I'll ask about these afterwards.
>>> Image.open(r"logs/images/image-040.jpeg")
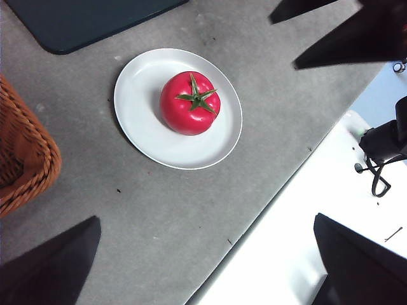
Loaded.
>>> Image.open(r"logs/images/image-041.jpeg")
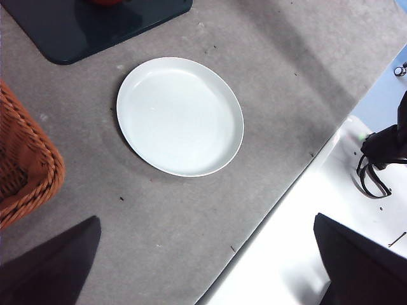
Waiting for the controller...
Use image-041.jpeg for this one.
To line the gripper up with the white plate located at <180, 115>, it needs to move 4.2 centimeters left.
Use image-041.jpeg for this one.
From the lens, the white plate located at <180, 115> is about 42.4 centimeters away.
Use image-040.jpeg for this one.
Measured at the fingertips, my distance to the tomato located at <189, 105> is 26.0 centimeters.
